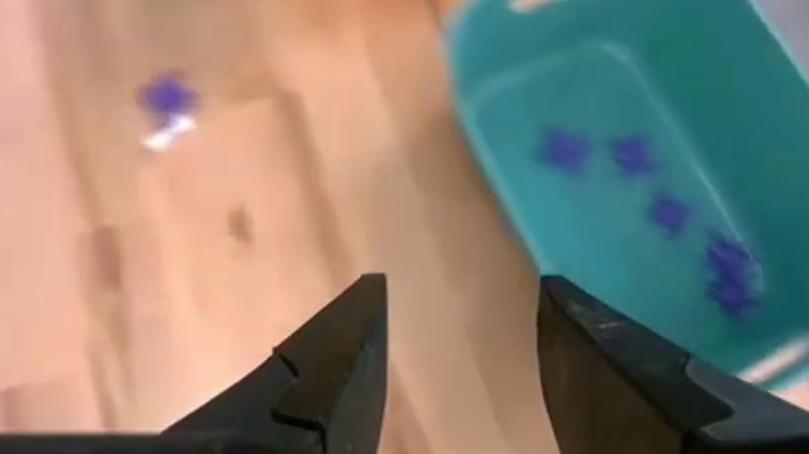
| the teal bin at pixel (x=702, y=229) approach depth from the fingertips | 20.7 centimetres |
| required lateral move for the teal bin at pixel (x=702, y=229) | right |
